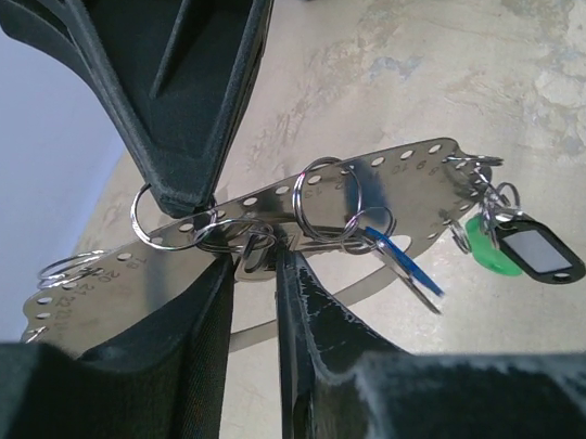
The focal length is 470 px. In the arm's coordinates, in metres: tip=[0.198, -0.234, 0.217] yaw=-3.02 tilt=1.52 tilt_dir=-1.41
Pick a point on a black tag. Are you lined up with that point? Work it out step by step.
Black tag: pixel (544, 252)
Spot straight below the gripper: (260, 259)
Gap right in the image ≈ 0.073 m
Gap up in the image ≈ 0.004 m
Image right, in the arm's axes = (cos(yaw), sin(yaw)) = (cos(-3.02), sin(-3.02)) = (-0.993, -0.121)
Image up, in the arm's axes = (-sin(yaw), cos(yaw)) = (0.121, -0.993)
Move = gap right × image right + gap up × image up = 0.073 × (-0.993, -0.121) + 0.004 × (0.121, -0.993) = (-0.072, -0.013) m
Target = tip + move = (0.198, -0.234) + (-0.072, -0.013) = (0.126, -0.247) m
Length of the move = √((-0.072)² + (-0.013)²) = 0.073 m
Lined up (within 0.02 m)? 0.073 ≥ 0.02, so no
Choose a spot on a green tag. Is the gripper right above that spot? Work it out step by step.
Green tag: pixel (488, 252)
Spot straight below the gripper: (260, 259)
Gap right in the image ≈ 0.056 m
Gap up in the image ≈ 0.011 m
Image right, in the arm's axes = (cos(yaw), sin(yaw)) = (cos(-3.02), sin(-3.02)) = (-0.993, -0.121)
Image up, in the arm's axes = (-sin(yaw), cos(yaw)) = (0.121, -0.993)
Move = gap right × image right + gap up × image up = 0.056 × (-0.993, -0.121) + 0.011 × (0.121, -0.993) = (-0.054, -0.018) m
Target = tip + move = (0.198, -0.234) + (-0.054, -0.018) = (0.144, -0.252) m
Length of the move = √((-0.054)² + (-0.018)²) = 0.057 m
Lined up (within 0.02 m)? 0.057 ≥ 0.02, so no
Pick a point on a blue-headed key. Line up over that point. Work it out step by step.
Blue-headed key: pixel (402, 259)
Spot straight below the gripper: (260, 259)
Gap right in the image ≈ 0.032 m
Gap up in the image ≈ 0.006 m
Image right, in the arm's axes = (cos(yaw), sin(yaw)) = (cos(-3.02), sin(-3.02)) = (-0.993, -0.121)
Image up, in the arm's axes = (-sin(yaw), cos(yaw)) = (0.121, -0.993)
Move = gap right × image right + gap up × image up = 0.032 × (-0.993, -0.121) + 0.006 × (0.121, -0.993) = (-0.031, -0.010) m
Target = tip + move = (0.198, -0.234) + (-0.031, -0.010) = (0.167, -0.244) m
Length of the move = √((-0.031)² + (-0.010)²) = 0.033 m
Lined up to begin with (within 0.02 m)? 0.033 ≥ 0.02, so no
